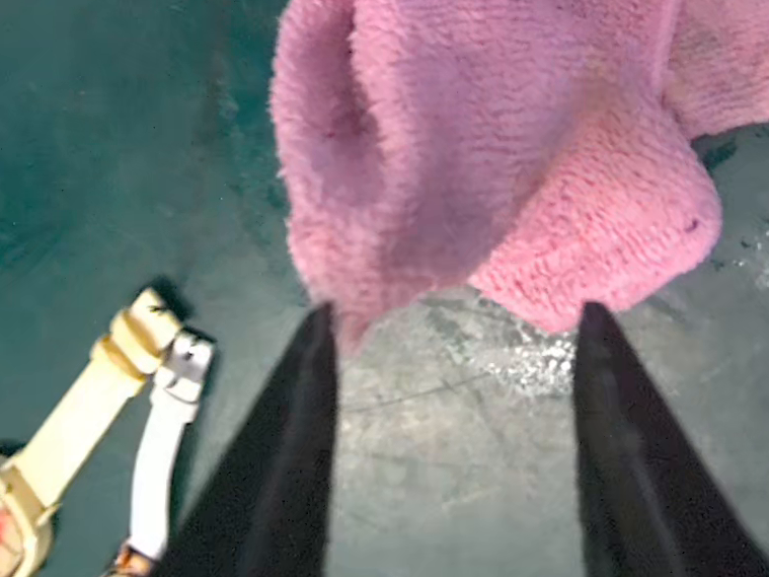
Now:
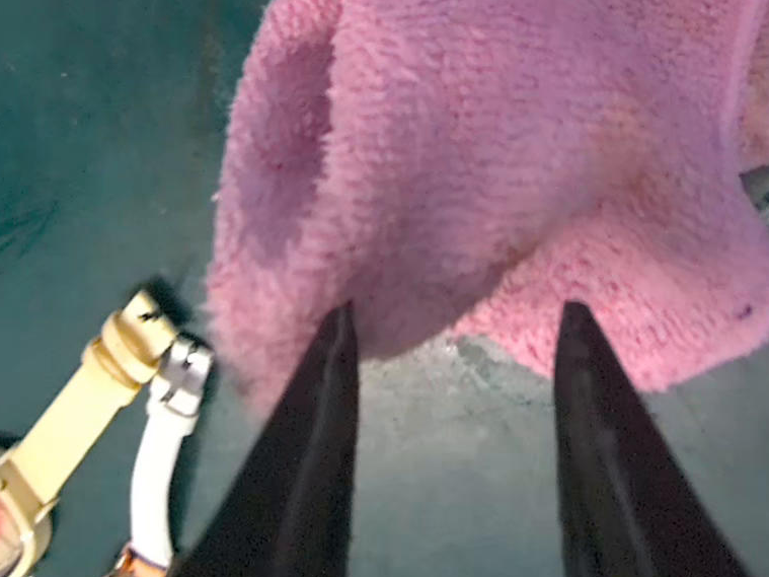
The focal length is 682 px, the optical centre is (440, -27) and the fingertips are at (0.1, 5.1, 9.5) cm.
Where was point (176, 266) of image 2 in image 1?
[180, 264]
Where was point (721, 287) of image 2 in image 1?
[674, 204]
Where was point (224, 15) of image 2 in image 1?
[230, 34]
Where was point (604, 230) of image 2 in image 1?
[581, 166]
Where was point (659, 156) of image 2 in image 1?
[622, 95]
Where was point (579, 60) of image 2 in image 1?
[558, 24]
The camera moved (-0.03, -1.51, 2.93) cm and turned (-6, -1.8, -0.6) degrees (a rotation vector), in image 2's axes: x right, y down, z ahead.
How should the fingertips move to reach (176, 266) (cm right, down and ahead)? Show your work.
Match in image 1: (180, 264)
Lens distortion: small
Corrected for the turn = (180, 264) rotated by (6, 1.8, 0.6) degrees = (211, 178)
Parallax in y = 178 - 266 = -88 px
Pixels from centre = 178 - (-27) = 205 px
Depth = (focal length * move down - pixels from centre * move ahead) / parallax = (682 * (-1.51) - 205 * 2.93) / (-88) = (-1029.82 - 600.65) / (-88) = -1630.47 / (-88) = 18.5 cm
Right of the camera ≈ -7.2 cm
Down from the camera ≈ 7.4 cm
From the fingertips = (right, down, depth) - fingertips = (-7.2, 7.4, 18.5) - (0.1, 5.1, 9.5) = (-7.3, 2.3, 9.0) cm
Between the fingers? no
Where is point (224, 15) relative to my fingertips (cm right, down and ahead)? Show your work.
Match in image 1: (230, 34)
Lens distortion: small
Corrected for the turn = (230, 34) rotated by (6, 1.8, 0.6) degrees = (254, -40)
Parallax in y = -40 - 15 = -55 px
Pixels from centre = -40 - (-27) = -13 px
Depth = (focal length * move down - pixels from centre * move ahead) / parallax = (682 * (-1.51) - (-13) * 2.93) / (-55) = (-1029.82 - (-38.09)) / (-55) = -991.73 / (-55) = 18.0 cm
Right of the camera = (x - centre x) * depth / focal length = (224 - 440) * 18.0 / 682 = -5.7 cm
Down from the camera = (y - centre y) * depth / focal length = (15 - (-27)) * 18.0 / 682 = 1.1 cm
From the fingertips = (right, down, depth) - fingertips = (-5.7, 1.1, 18.0) - (0.1, 5.1, 9.5) = (-5.8, -4.0, 8.5) cm
Between the fingers? no
